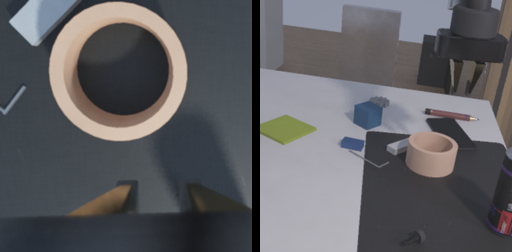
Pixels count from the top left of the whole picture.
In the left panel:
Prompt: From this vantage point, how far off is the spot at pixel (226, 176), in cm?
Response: 30.3 centimeters.

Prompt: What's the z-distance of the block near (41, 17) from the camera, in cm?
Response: 27.2 centimeters.

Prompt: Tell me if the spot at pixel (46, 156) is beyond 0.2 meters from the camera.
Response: Yes.

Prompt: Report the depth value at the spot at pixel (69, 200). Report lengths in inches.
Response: 12.5 inches.

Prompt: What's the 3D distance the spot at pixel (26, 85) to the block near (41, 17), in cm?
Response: 5.7 centimeters.

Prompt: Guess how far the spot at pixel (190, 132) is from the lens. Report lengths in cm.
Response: 29.7 centimeters.

